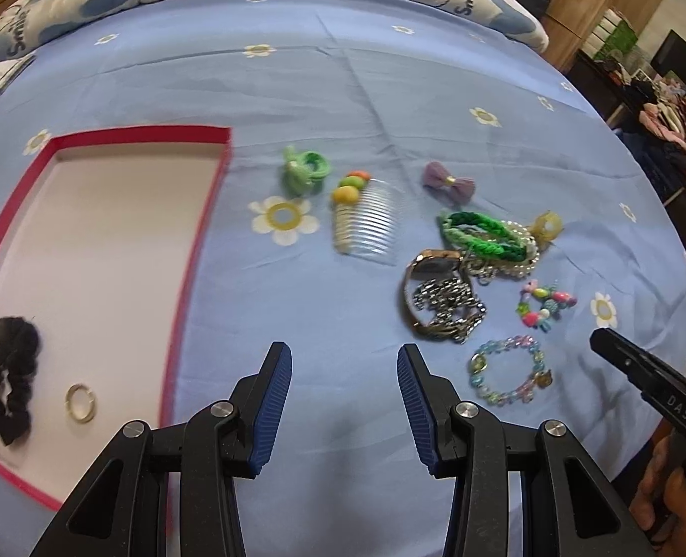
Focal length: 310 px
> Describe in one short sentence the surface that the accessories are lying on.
They are lying on a blue cloth printed with white and yellow flowers.
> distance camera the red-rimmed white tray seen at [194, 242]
16.7 centimeters
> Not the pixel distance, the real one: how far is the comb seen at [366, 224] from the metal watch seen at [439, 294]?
7.3 centimeters
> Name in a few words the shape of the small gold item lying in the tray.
A round ring
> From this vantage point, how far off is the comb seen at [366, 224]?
22.4 centimeters
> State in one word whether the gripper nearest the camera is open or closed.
Open
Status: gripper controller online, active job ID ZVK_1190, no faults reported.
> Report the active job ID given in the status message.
ZVK_1190
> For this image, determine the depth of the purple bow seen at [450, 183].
25.1 centimeters
